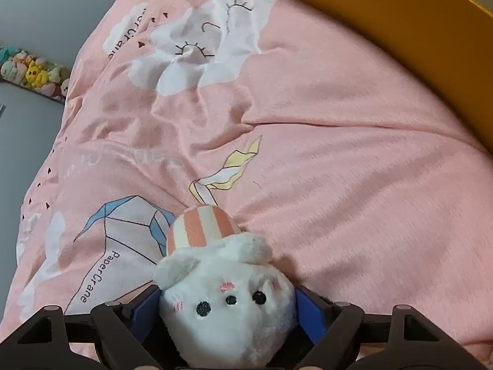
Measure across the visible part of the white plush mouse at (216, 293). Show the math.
Physical size ≈ 6.0 cm
Endpoints: (165, 323), (269, 262)
Apparent size = sqrt((269 - 165)^2 + (323 - 262)^2) = 121 px
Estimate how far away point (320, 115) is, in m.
0.18
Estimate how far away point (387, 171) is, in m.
0.14
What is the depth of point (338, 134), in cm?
16.9
